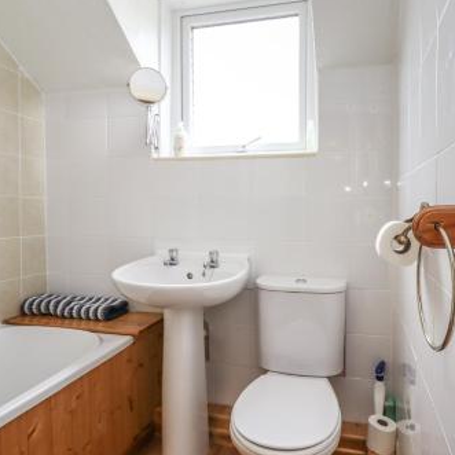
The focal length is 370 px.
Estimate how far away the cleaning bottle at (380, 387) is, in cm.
157.7
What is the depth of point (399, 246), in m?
0.76
